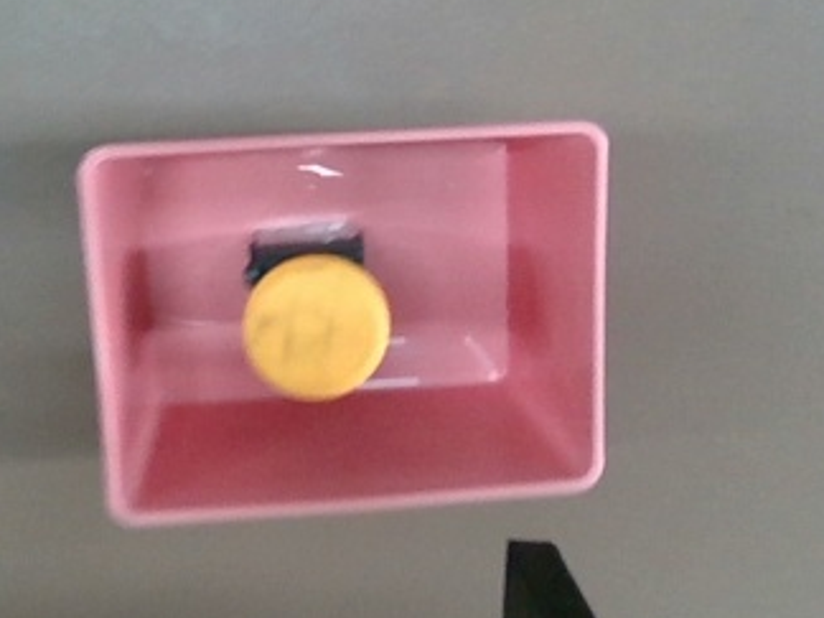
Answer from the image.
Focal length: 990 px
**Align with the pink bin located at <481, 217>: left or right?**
right

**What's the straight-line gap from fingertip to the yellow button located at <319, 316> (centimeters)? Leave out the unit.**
10

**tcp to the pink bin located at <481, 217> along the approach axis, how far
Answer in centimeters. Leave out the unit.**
19

